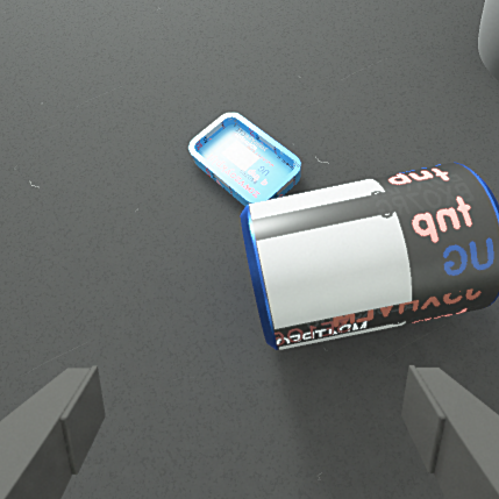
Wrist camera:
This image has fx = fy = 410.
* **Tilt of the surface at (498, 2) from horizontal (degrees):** 85
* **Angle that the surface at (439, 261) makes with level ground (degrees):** 36
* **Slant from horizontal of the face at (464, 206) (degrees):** 3
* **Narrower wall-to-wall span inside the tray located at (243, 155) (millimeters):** 38
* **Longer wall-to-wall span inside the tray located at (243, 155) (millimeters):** 66
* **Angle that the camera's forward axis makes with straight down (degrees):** 26
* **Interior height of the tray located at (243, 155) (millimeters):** 8
